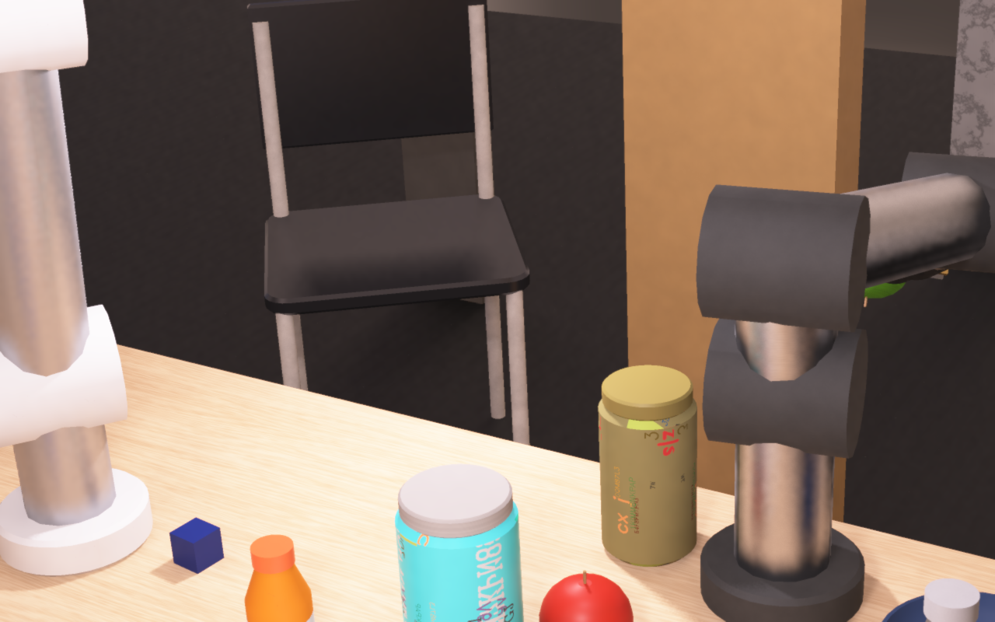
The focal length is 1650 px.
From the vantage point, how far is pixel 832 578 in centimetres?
124.5

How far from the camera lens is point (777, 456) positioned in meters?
1.20

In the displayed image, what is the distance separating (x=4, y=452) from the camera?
156.7cm

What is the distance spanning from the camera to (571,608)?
118.7cm

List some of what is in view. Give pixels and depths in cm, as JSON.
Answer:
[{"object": "jar", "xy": [648, 465], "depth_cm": 128.9}]

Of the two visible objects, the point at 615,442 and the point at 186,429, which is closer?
the point at 615,442

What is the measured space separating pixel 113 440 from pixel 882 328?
2.29m

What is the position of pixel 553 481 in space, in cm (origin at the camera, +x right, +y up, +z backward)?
(5.0, -15.2, -146.6)

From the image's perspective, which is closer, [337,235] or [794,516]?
[794,516]

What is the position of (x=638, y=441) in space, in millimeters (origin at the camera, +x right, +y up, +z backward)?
(110, -101, -1281)

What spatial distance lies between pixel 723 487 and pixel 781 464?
129.6 centimetres

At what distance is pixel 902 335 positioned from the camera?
3.49 meters

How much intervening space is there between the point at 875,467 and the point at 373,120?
43.62 inches

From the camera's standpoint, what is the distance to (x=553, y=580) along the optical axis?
132.3 cm

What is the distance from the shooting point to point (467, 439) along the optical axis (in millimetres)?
1545

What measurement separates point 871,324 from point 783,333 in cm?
247.6

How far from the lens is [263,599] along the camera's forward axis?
1.13m

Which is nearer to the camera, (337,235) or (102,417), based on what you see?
(102,417)
